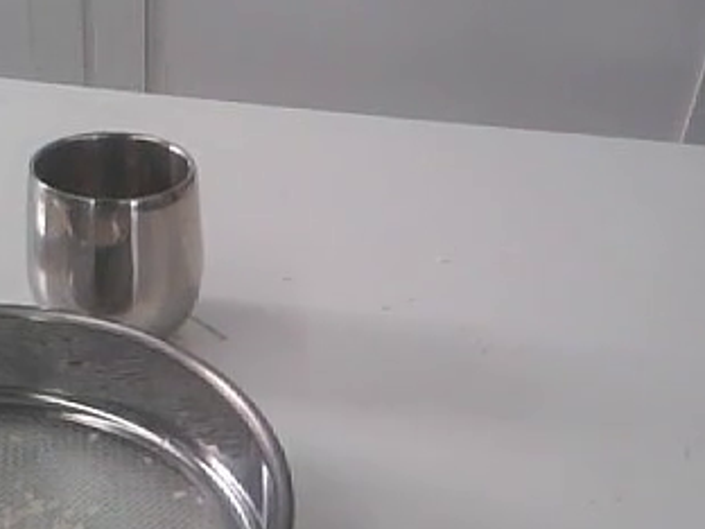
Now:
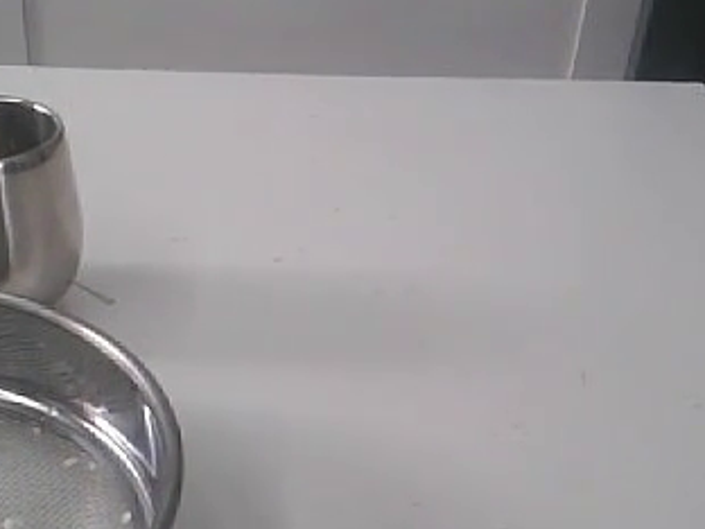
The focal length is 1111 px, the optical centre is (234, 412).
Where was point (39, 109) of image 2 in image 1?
[174, 150]
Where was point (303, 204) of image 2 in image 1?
[415, 254]
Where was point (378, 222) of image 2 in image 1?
[488, 278]
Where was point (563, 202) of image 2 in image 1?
[676, 272]
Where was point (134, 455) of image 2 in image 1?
[242, 495]
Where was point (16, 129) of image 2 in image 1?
[152, 169]
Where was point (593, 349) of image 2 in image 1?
[698, 426]
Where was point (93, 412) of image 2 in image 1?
[205, 449]
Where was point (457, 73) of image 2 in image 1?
[569, 122]
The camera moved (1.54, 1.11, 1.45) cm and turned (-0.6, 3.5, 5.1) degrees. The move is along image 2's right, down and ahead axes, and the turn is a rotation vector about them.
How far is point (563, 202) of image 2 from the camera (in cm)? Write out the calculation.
In image 1: (676, 272)
Lens distortion: small
With the camera's turn undone = (676, 272) rotated by (0.6, -3.5, -5.1) degrees = (586, 228)
Disparity in y = 228 - 202 = 26 px
Pixels from centre = 228 - 412 = -184 px
Depth = (focal length · move down - pixels from centre · move ahead) / disparity = (1111 · 1.11 - (-184) · 1.45) / 26 = (1233.21 - (-266.8)) / 26 = 1500.01 / 26 = 57.7 cm
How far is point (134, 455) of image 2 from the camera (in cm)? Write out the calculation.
In image 1: (242, 495)
Lens distortion: small
With the camera's turn undone = (242, 495) rotated by (0.6, -3.5, -5.1) degrees = (181, 485)
Disparity in x = 181 - 134 = 47 px
Pixels from centre = 181 - 234 = -53 px
Depth = (focal length · move right - pixels from centre · move ahead) / disparity = (1111 · 1.54 - (-53) · 1.45) / 47 = (1710.94 - (-76.85)) / 47 = 1787.79 / 47 = 38.0 cm
